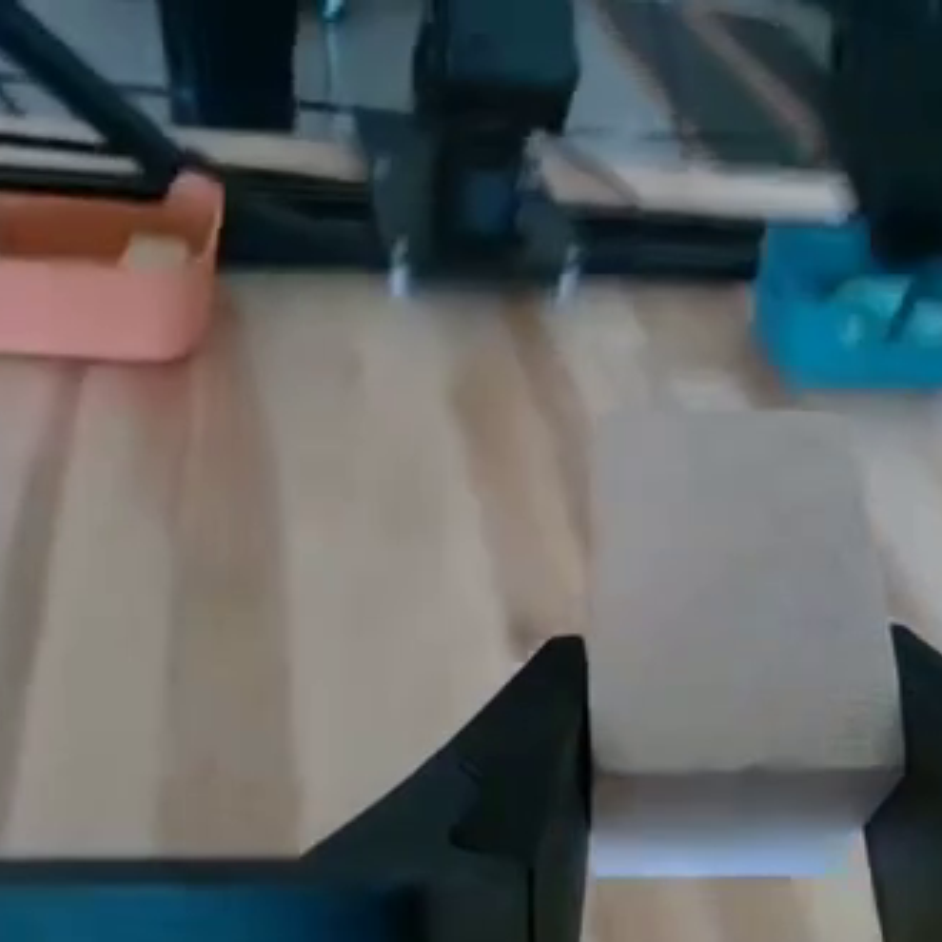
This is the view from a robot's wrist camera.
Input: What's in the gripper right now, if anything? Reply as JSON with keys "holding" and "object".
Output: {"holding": true, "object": "pale block"}
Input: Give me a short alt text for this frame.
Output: Gripper holding a pale block above a wood-grain table
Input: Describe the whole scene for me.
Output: A black gripper holds a pale block over a striped wood-grain tabletop. A pink-orange bin sits at the left with a light-coloured piece inside, and a blue bin with pale teal items is at the right. Dark equipment stands along the back edge of the table, and the image is a bit blurry.
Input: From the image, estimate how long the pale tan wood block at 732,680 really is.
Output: Roughly 2.0 inches
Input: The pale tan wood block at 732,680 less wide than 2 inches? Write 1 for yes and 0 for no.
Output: 1
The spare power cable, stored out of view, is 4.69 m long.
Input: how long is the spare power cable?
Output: The spare power cable is 4.69 m long.
